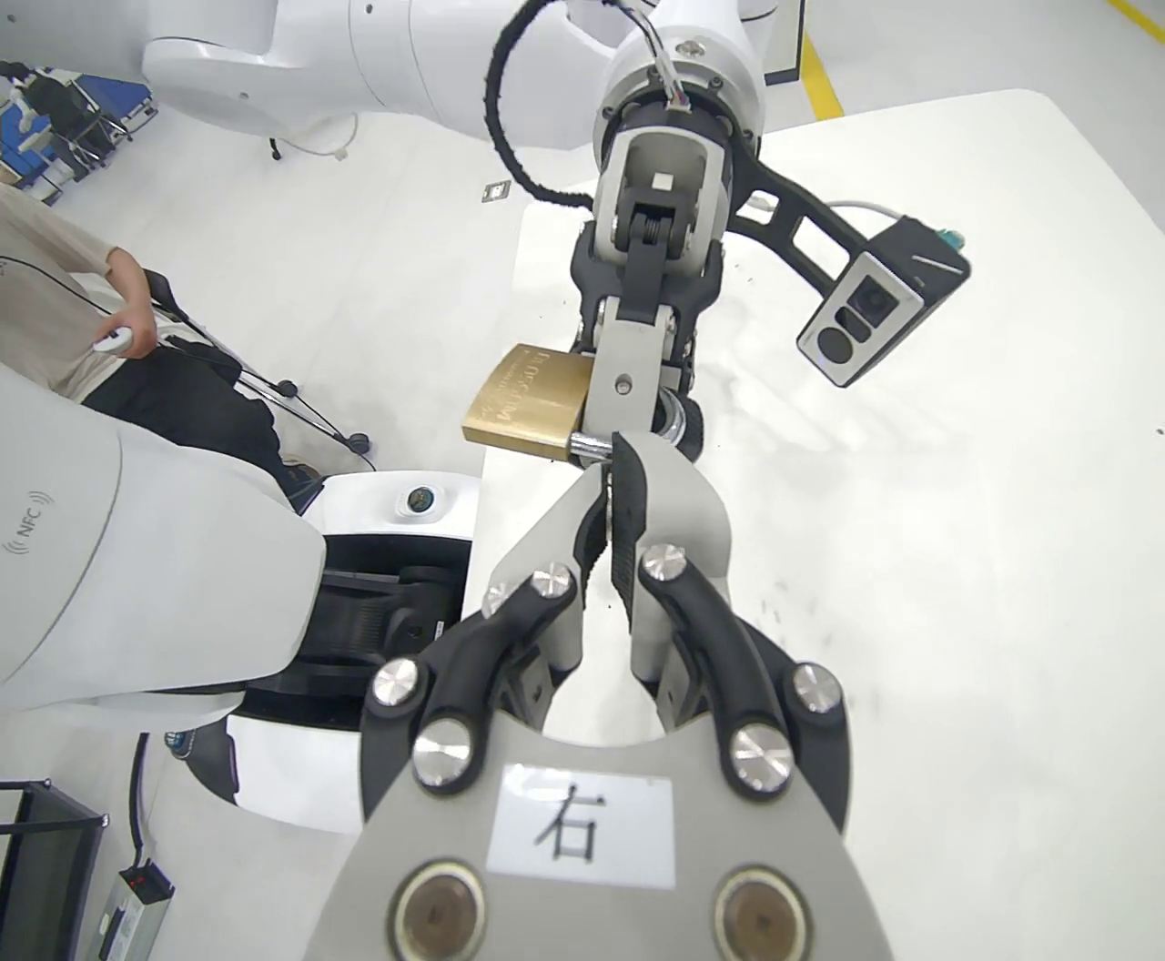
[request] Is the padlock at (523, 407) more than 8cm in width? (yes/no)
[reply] No
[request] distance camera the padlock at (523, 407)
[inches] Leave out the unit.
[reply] 5.6
